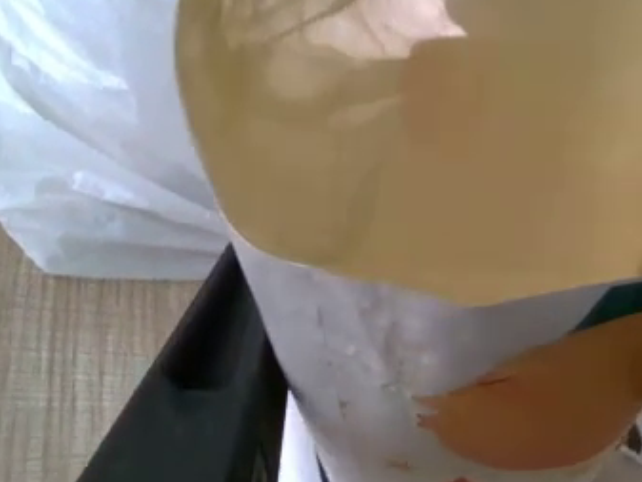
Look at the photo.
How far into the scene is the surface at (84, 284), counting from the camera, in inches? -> 8.9
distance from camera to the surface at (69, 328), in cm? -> 21.4
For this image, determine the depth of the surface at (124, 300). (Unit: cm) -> 23.1
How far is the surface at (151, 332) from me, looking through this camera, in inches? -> 9.1
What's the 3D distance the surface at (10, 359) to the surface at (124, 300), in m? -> 0.042
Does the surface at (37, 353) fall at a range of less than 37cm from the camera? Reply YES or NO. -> YES
